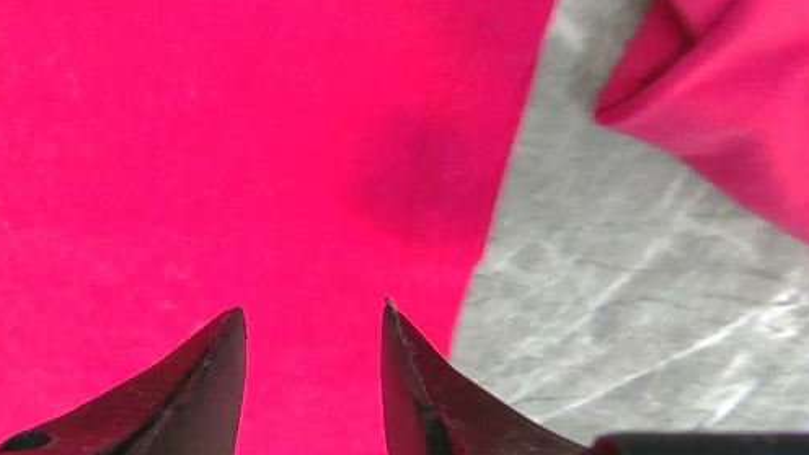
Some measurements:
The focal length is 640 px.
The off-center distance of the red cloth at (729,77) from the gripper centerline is 111mm to the right.
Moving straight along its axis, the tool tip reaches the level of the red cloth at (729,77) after 63mm.
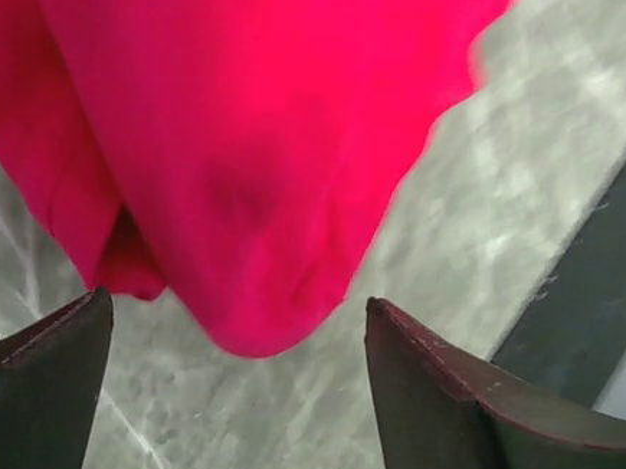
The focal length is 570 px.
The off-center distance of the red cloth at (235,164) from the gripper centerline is 3mm to the left.
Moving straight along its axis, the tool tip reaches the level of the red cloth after 53mm.
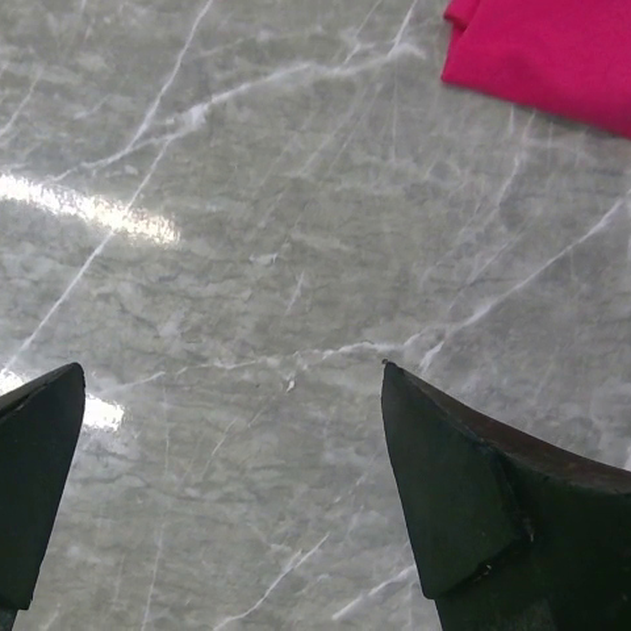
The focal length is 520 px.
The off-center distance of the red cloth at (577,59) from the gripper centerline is 193mm to the right.
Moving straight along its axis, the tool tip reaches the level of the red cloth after 221mm.
